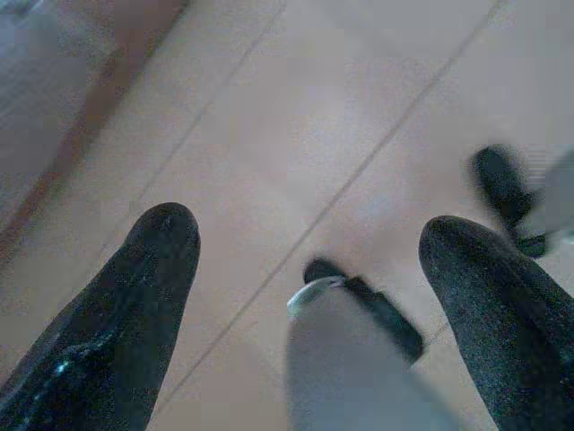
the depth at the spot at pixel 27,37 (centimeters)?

roughly 40.6 cm

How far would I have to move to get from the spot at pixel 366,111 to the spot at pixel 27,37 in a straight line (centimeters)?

roughly 46.7 cm

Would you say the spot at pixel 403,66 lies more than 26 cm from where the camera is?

yep

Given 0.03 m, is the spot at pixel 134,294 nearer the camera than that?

nope

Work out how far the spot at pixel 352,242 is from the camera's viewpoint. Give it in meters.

roughly 0.621 m

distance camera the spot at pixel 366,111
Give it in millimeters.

roughly 610 mm

